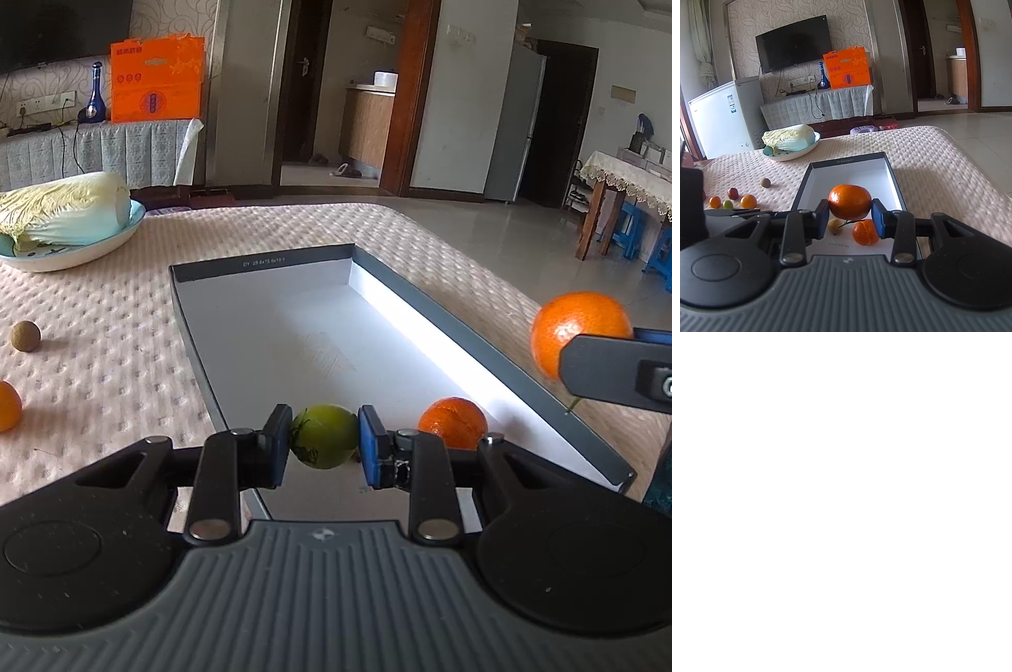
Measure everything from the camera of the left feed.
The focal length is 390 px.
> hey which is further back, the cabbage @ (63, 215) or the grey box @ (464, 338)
The cabbage.
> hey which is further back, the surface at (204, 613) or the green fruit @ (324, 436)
The green fruit @ (324, 436).
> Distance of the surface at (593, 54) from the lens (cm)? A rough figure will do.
Approx. 255 cm.
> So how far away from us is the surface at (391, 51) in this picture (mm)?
Approx. 2961 mm.
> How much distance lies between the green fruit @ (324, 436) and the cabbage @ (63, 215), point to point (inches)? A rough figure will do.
Approx. 15 in.
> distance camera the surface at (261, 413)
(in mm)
Approx. 222 mm.
